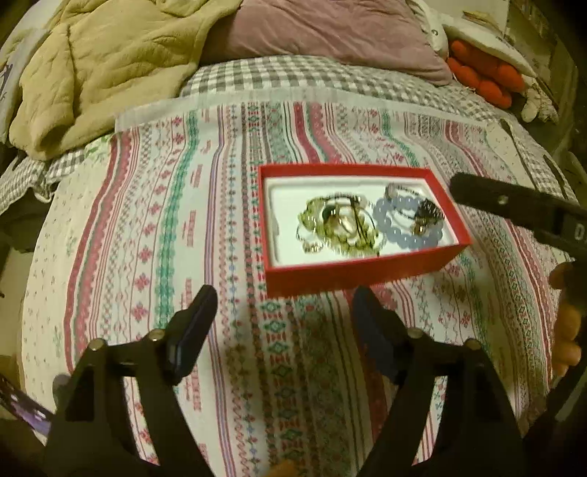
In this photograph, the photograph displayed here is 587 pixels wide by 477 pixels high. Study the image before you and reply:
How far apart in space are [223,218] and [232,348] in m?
0.12

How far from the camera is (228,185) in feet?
0.76

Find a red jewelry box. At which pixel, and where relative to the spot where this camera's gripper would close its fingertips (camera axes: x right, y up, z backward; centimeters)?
[361,273], offset (5.6, 0.4, -2.3)

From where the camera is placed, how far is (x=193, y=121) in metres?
0.28

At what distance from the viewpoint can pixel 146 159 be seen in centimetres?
28.3

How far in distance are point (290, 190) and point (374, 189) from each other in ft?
0.26

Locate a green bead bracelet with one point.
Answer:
(312, 220)

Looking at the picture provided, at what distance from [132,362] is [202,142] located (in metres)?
0.30

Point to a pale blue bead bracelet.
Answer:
(404, 239)

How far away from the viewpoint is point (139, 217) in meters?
0.21

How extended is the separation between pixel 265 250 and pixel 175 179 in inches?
6.66

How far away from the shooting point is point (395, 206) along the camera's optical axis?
7.02 inches

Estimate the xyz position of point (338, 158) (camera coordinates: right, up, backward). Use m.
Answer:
(0.067, 0.090, -0.263)

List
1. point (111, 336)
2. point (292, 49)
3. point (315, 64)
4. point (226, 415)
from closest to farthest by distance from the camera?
1. point (226, 415)
2. point (111, 336)
3. point (315, 64)
4. point (292, 49)

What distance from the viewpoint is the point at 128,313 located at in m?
0.15

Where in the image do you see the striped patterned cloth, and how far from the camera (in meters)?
(165, 239), 0.194 meters

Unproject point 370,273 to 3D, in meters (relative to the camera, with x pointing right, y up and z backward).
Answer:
(0.064, -0.031, -0.156)

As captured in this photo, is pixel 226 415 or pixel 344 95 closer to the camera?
pixel 226 415

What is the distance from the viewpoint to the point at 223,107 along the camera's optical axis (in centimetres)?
28.2

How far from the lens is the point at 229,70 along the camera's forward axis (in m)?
0.34

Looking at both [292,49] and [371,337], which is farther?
[292,49]
